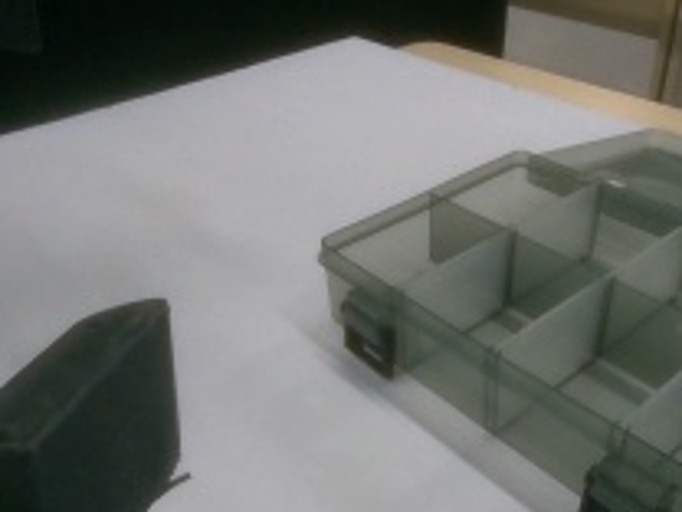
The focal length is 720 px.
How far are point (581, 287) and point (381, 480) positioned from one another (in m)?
0.11

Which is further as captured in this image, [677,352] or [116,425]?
[677,352]

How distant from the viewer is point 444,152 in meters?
0.46

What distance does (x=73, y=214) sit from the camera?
0.42 meters

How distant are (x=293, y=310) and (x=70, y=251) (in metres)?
0.14

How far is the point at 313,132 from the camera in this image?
1.640ft

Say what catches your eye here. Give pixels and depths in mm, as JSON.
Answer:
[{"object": "box", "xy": [654, 339], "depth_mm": 255}]

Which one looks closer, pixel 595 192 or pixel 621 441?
pixel 621 441

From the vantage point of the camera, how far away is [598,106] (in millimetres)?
559

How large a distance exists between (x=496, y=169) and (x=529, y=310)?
0.08 metres

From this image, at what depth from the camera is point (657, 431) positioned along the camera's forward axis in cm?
21.8

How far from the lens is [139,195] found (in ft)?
1.43

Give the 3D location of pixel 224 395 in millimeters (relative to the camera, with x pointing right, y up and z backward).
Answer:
(-45, -55, -282)

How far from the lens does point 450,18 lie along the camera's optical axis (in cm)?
139.3

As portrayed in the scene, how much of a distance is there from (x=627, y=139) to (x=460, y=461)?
264 mm

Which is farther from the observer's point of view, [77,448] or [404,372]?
[404,372]

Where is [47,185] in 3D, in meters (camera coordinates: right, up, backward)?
(-0.180, 0.043, -0.452)

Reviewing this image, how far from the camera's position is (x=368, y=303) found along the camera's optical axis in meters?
0.27
